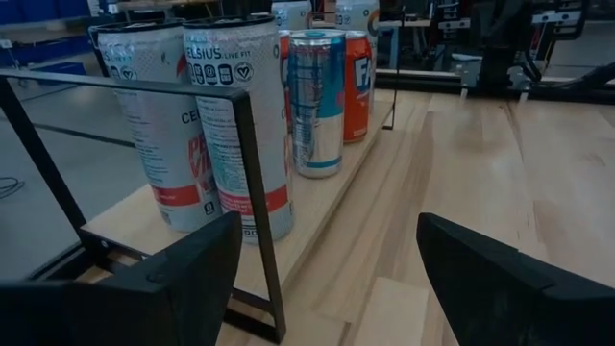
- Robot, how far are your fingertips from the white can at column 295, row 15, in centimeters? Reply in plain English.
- The white can at column 295, row 15 is located 38.7 centimeters from the end effector's fingertips.
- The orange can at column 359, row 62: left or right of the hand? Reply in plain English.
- To line up with the orange can at column 359, row 62, the gripper must shift right.
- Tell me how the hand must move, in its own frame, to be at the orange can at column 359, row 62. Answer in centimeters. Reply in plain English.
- Using the gripper's own axes, the move from the fingertips to the orange can at column 359, row 62 is 4.2 centimeters to the right, 5.6 centimeters up and 25.5 centimeters forward.
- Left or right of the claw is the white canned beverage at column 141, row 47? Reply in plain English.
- To grasp the white canned beverage at column 141, row 47, the jaws have to slide left.
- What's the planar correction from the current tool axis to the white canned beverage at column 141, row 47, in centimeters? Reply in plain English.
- To line the gripper up with the white canned beverage at column 141, row 47 in its own frame, it should move 10.7 centimeters to the left and 6.4 centimeters up.
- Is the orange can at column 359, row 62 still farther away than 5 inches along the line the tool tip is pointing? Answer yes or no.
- Yes.
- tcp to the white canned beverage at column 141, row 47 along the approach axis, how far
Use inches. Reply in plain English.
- The remaining forward travel before the fingers are even with the white canned beverage at column 141, row 47 is 3.8 inches.
